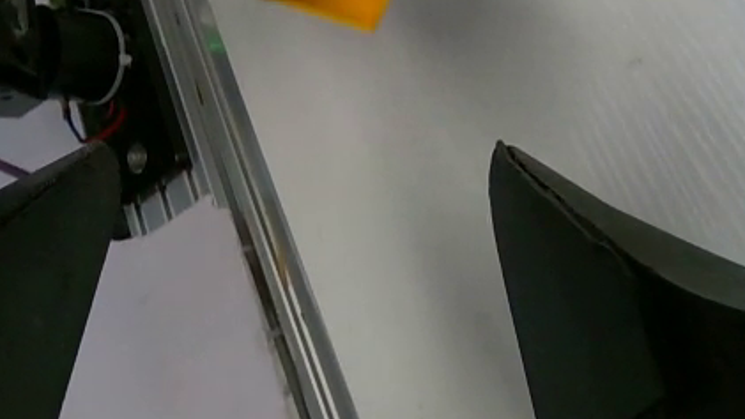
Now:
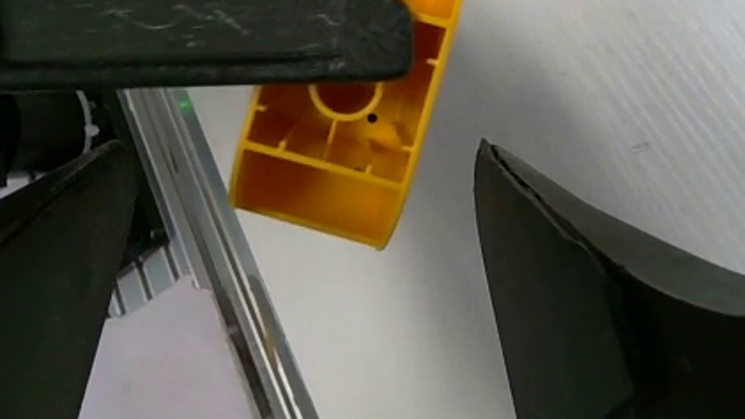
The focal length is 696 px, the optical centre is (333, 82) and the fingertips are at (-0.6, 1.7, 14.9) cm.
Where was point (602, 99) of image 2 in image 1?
[601, 19]
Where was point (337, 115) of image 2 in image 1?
out of view
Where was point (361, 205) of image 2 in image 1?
out of view
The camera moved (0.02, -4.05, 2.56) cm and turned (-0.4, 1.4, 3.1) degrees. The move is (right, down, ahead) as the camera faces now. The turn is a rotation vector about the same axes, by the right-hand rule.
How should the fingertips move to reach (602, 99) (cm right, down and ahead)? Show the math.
Match in image 1: (601, 19)
Lens distortion: small
Without the rotation = (601, 19) rotated by (0.4, -1.4, -3.1) degrees = (578, 1)
Shift in y = 1 - 99 = -98 px
Pixels from centre = 1 - 82 = -81 px
Depth = (focal length * move down - pixels from centre * move ahead) / shift = (696 * (-4.05) - (-81) * 2.56) / (-98) = (-2818.8 - (-207.36)) / (-98) = -2611.44 / (-98) = 26.6 cm
Right of the camera = (x - centre x) * depth / focal length = (602 - 333) * 26.6 / 696 = 10.3 cm
Down from the camera = (y - centre y) * depth / focal length = (99 - 82) * 26.6 / 696 = 0.6 cm
From the fingertips = (right, down, depth) - fingertips = (10.3, 0.6, 26.6) - (-0.6, 1.7, 14.9) = (10.9, -1.1, 11.7) cm
Between the fingers? no
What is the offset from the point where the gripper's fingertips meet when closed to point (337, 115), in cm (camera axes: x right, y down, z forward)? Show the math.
Match in image 1: out of view, so can't triangulate
Depth ~ 12.2 cm
Right of the camera = (x - centre x) * depth / focal length = (337 - 333) * 12.2 / 696 = 0.1 cm
Down from the camera = (y - centre y) * depth / focal length = (115 - 82) * 12.2 / 696 = 0.6 cm
From the fingertips = (right, down, depth) - fingertips = (0.1, 0.6, 12.2) - (-0.6, 1.7, 14.9) = (0.7, -1.1, -2.7) cm
Between the fingers? no
